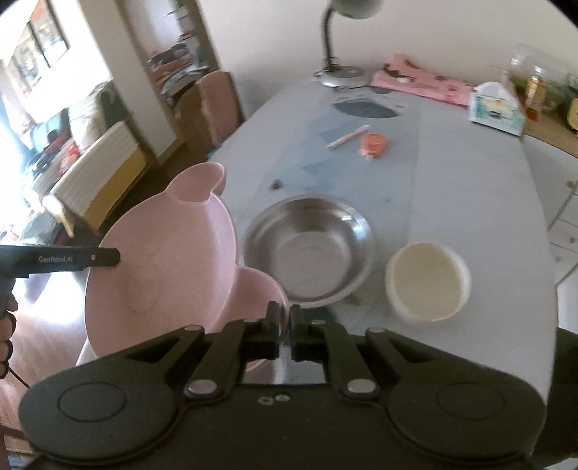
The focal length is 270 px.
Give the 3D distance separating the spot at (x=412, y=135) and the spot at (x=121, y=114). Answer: Roughly 6.5 feet.
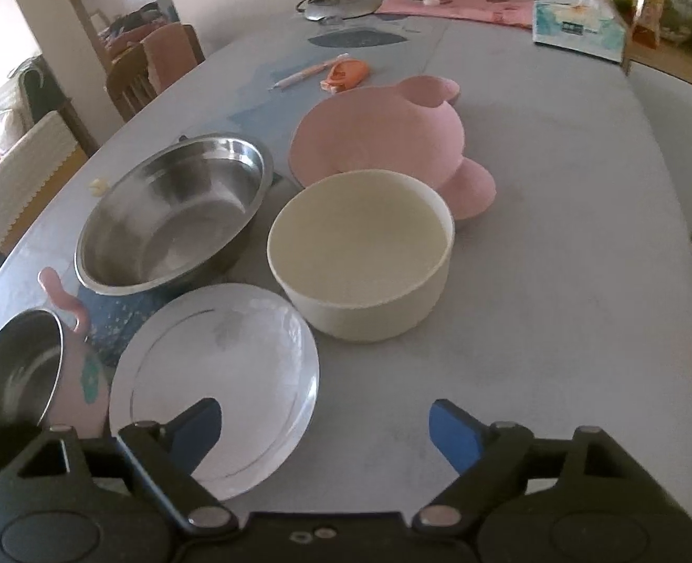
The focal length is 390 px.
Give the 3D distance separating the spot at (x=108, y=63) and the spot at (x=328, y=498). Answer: Roughly 8.1 feet.
